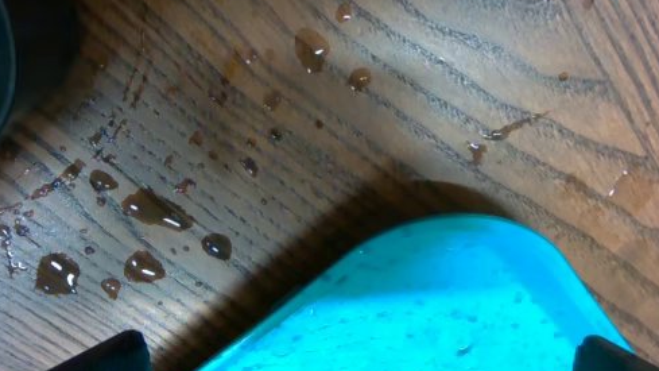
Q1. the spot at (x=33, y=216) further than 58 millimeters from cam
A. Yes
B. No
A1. A

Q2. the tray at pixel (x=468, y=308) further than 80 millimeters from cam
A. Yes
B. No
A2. A

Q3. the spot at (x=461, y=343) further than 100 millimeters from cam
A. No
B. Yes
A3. B

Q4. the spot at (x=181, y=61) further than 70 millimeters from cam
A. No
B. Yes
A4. B

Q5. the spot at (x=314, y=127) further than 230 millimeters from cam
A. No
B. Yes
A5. A

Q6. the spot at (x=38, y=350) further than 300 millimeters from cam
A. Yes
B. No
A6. B

